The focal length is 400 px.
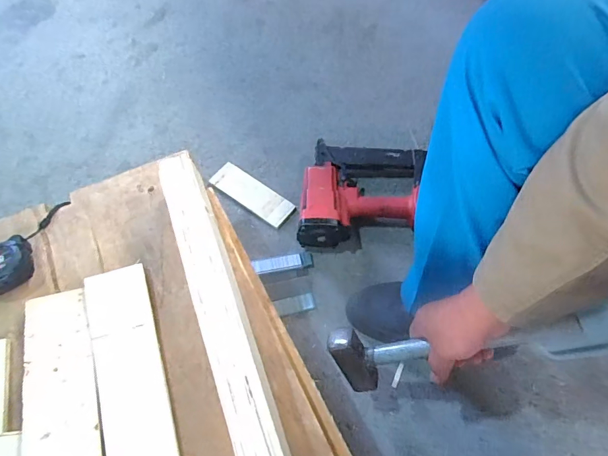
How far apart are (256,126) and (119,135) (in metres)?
0.311

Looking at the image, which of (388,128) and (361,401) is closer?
(361,401)

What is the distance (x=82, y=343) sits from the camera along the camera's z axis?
0.479 metres

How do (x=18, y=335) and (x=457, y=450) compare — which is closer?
(x=18, y=335)

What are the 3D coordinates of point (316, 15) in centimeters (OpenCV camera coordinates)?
(3.3, -57.0, 107.3)

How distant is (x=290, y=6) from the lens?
3.588ft

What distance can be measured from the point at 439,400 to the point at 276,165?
53.5cm

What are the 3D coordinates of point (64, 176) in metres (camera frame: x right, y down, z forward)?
(-0.495, -0.107, 0.830)

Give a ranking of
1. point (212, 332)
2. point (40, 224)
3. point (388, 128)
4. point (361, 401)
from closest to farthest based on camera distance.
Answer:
point (212, 332), point (40, 224), point (361, 401), point (388, 128)

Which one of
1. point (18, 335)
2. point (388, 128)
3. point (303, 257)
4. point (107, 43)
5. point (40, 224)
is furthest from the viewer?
point (107, 43)

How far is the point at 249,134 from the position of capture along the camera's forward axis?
883 mm

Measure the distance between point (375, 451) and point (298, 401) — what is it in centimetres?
21.6

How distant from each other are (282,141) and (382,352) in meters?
0.521

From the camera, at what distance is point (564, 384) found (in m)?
0.635

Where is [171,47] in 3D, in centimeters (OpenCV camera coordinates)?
(-34.5, -46.9, 103.8)

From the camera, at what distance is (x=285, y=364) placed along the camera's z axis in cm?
47.9

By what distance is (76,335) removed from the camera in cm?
48.4

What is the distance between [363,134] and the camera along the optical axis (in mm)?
876

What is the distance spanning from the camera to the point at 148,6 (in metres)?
1.100

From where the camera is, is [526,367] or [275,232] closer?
[526,367]

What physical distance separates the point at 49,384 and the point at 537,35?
1.977 feet

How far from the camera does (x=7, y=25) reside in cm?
106.1

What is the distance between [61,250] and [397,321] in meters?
0.505
